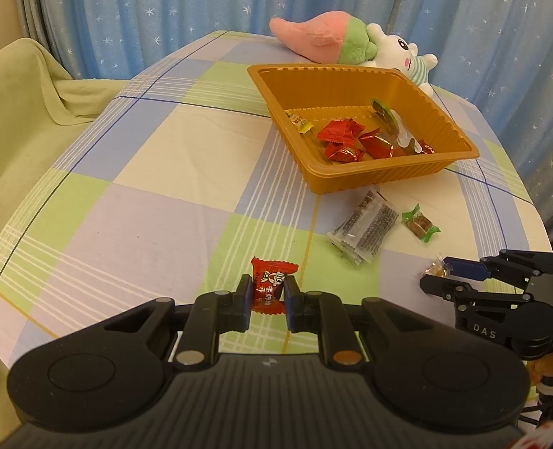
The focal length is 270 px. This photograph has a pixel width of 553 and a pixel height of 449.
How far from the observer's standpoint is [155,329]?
7.2 centimetres

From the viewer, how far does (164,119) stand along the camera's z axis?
13.09 inches

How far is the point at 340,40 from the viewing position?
0.42m

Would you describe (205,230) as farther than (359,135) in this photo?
No

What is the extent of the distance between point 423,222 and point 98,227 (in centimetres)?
34.0

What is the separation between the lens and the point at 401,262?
247 millimetres

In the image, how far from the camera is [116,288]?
0.644ft

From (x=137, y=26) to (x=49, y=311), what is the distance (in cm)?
96.9

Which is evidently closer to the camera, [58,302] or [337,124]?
[58,302]

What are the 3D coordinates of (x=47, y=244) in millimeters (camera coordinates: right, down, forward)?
(-238, 23, 203)

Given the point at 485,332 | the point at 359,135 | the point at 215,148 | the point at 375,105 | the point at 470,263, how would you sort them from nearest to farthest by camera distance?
the point at 485,332 → the point at 470,263 → the point at 215,148 → the point at 359,135 → the point at 375,105

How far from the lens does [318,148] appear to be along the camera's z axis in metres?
0.33

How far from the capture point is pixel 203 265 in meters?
0.22

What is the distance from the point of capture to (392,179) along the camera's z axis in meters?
0.31

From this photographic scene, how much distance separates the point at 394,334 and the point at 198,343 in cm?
5.6

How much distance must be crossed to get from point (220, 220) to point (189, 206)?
36mm

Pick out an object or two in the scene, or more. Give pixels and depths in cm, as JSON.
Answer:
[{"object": "red candy", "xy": [271, 288], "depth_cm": 15.4}]

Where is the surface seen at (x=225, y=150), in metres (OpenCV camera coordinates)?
(-0.060, -0.088, 0.306)
